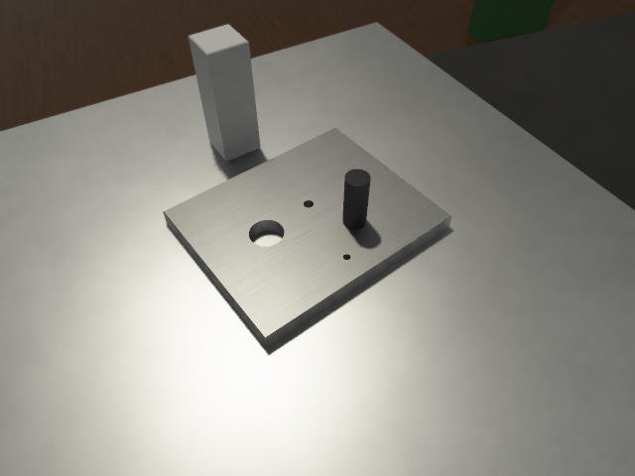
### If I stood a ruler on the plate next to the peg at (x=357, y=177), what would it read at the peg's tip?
3.8 centimeters

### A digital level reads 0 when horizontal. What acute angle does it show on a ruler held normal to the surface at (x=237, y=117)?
0 degrees

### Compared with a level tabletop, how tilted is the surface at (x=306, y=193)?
0 degrees

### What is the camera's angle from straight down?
41 degrees

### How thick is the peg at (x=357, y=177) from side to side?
1.6 centimeters

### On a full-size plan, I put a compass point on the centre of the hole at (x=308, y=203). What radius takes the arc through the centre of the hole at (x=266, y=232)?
3.7 centimeters

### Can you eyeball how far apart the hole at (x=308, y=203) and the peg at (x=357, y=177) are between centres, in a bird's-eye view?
3.4 centimeters

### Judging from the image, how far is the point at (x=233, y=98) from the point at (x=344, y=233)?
12.4 centimeters

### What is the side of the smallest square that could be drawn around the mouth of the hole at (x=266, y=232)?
2.3 centimeters

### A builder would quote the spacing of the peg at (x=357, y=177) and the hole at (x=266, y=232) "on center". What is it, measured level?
5.8 centimeters

